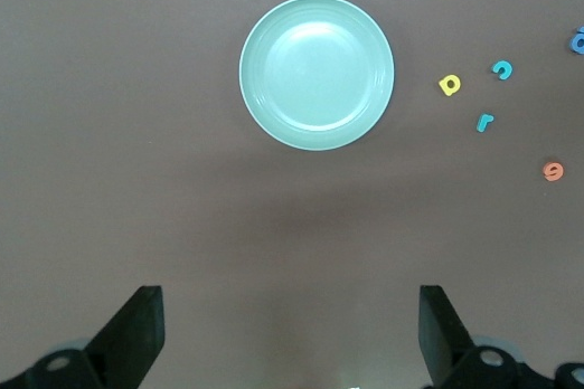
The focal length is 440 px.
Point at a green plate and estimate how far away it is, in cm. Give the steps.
Location: (314, 62)
Edges: (239, 73), (393, 73)
Span in pixels = 393 - 239 = 154 px
Physical span ~ 19.6 cm
Distance from the camera = focal length * physical span / span in pixels = 440 * 19.6 / 154 = 56.0 cm
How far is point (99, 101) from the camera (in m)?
0.584
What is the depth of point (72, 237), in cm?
62.3
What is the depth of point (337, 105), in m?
0.579
